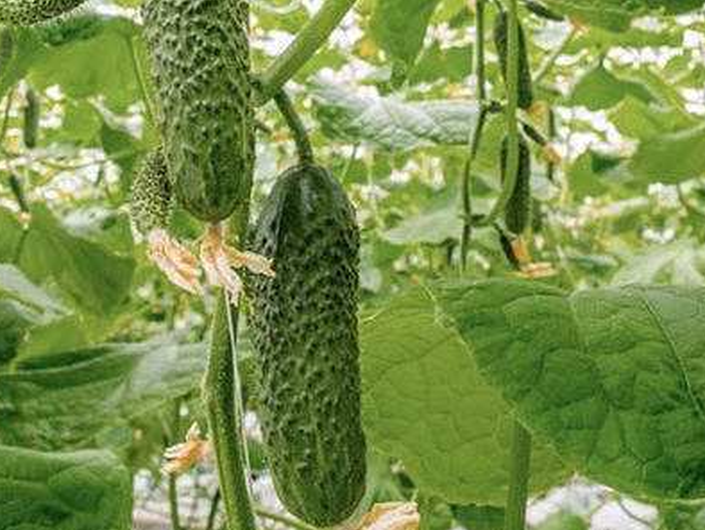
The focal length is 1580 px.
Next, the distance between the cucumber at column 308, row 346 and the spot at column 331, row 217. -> Roughly 0.044 metres
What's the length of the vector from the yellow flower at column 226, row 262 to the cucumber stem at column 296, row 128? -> Roughly 0.062 metres
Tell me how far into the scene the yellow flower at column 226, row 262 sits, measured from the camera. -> Roughly 0.464 metres
